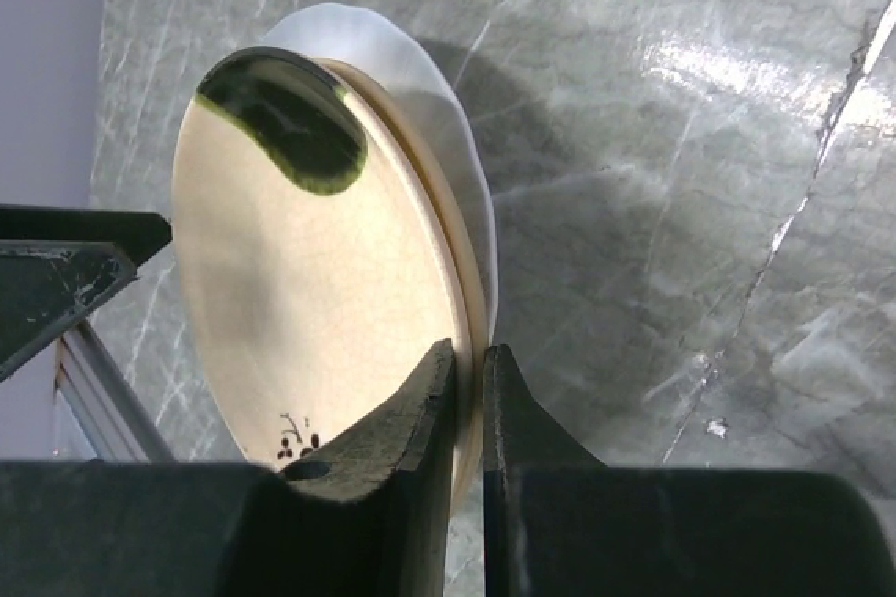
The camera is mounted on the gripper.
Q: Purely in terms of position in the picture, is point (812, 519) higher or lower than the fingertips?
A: lower
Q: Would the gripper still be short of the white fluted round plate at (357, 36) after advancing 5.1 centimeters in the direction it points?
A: yes
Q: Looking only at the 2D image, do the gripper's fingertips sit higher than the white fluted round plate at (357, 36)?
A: no
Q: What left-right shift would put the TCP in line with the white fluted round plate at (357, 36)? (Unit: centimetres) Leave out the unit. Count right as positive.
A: -4.0
